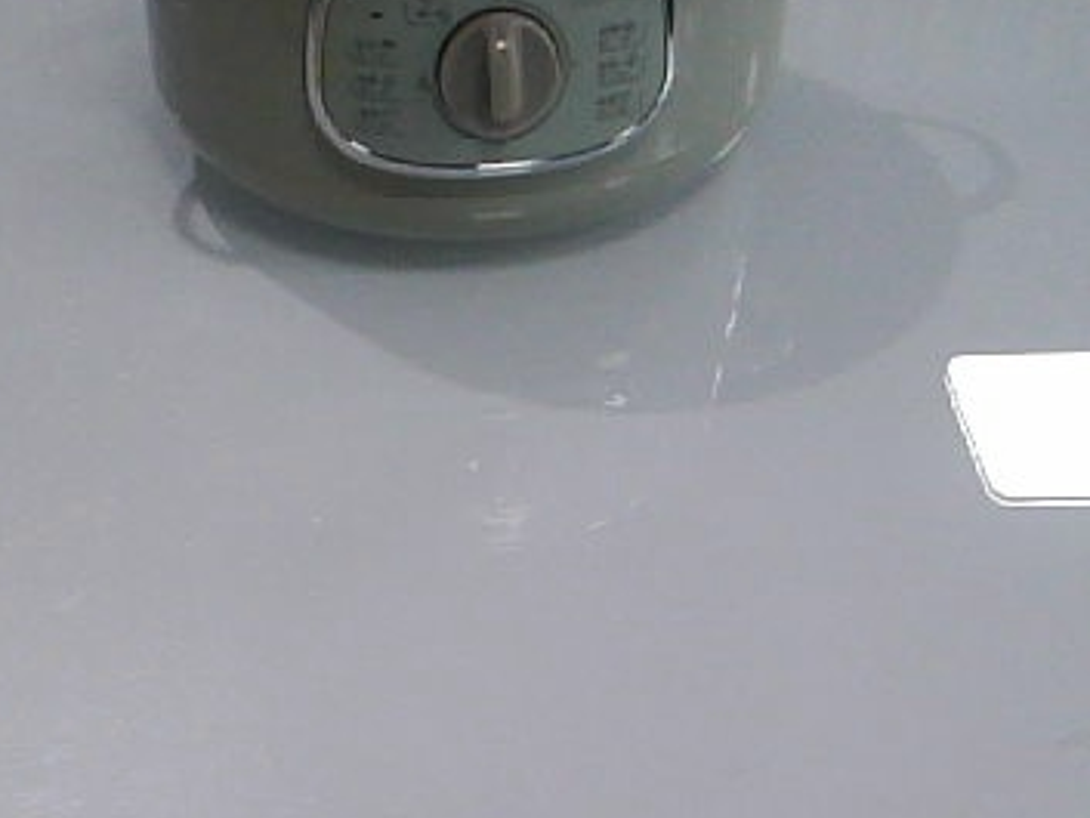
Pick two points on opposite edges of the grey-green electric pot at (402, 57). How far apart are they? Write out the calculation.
Real span ≈ 22.7 cm
Edges: (155, 58), (773, 58)
Span in pixels = 773 − 155 = 618 px
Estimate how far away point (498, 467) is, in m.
0.488
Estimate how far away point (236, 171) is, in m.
0.567
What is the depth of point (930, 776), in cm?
39.9
